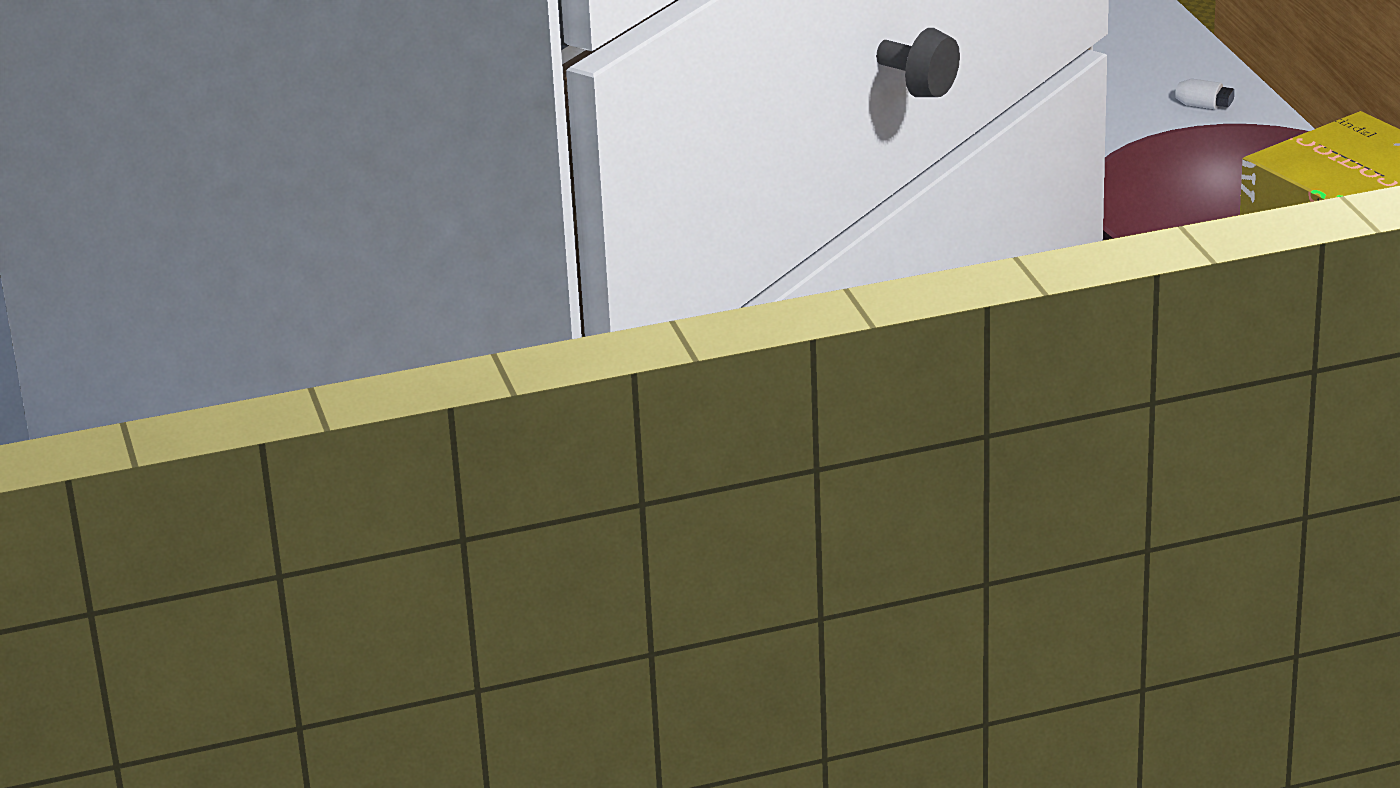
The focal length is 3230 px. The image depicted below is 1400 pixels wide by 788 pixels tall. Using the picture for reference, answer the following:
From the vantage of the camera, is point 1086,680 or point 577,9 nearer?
point 1086,680

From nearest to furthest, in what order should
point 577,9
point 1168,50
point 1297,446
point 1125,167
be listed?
point 1297,446, point 577,9, point 1125,167, point 1168,50

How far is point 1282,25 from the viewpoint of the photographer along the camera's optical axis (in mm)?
2261

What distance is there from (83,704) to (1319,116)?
1620 millimetres

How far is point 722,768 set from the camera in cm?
79.8

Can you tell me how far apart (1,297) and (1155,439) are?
2.963ft

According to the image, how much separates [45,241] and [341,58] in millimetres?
215

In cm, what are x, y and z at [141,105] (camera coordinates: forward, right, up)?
(124.6, -21.5, 11.1)

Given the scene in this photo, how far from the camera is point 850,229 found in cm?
130.0

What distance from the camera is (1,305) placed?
5.124 ft

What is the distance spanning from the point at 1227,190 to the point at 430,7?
56.6 centimetres

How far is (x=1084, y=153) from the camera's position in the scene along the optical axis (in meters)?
1.44

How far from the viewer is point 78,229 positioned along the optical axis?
1305 mm

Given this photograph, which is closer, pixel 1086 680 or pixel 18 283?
pixel 1086 680

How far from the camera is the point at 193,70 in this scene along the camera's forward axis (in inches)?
47.99

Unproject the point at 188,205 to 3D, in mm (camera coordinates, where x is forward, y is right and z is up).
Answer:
(1257, -199, 73)

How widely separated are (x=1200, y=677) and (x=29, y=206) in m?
0.65

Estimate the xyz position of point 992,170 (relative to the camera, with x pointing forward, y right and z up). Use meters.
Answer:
(1.371, 0.124, 0.095)

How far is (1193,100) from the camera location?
168.5 centimetres

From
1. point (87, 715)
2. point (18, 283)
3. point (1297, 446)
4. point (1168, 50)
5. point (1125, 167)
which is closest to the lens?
point (87, 715)

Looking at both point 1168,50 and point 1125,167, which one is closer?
point 1125,167

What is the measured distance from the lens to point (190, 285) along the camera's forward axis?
1279mm

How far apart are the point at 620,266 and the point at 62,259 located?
28.5 centimetres
